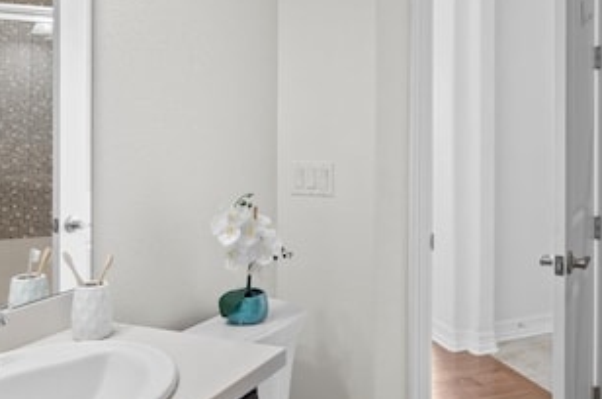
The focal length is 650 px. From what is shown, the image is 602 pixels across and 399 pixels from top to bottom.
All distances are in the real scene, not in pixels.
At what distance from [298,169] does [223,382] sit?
0.92 m

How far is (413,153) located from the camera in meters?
1.94

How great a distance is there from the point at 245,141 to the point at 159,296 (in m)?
0.50

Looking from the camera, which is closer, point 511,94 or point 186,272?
point 186,272

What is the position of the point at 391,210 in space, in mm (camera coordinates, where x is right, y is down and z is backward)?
(274, 30, -1949)

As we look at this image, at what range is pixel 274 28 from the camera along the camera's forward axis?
2.04 m

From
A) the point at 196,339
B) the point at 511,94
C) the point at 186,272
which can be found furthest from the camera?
the point at 511,94

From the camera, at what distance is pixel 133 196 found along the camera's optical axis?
6.01 feet

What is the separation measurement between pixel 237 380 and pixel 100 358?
0.30m

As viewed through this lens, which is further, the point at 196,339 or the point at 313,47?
the point at 313,47

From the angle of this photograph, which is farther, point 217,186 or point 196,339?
point 217,186

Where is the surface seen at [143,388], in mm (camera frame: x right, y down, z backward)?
(-263, 320, -1232)

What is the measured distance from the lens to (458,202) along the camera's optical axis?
3629 mm

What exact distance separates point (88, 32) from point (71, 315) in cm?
68

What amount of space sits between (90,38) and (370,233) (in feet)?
3.02

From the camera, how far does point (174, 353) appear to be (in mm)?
1424

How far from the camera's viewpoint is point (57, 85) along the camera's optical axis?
5.27 feet

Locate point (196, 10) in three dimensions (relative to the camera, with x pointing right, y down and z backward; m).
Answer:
(-0.29, -0.54, -1.88)

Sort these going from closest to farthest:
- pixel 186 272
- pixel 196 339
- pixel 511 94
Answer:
pixel 196 339
pixel 186 272
pixel 511 94

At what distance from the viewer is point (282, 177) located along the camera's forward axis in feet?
6.88

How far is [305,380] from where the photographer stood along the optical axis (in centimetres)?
210

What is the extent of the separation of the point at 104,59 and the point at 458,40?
2296 mm

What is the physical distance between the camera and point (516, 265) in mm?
3691
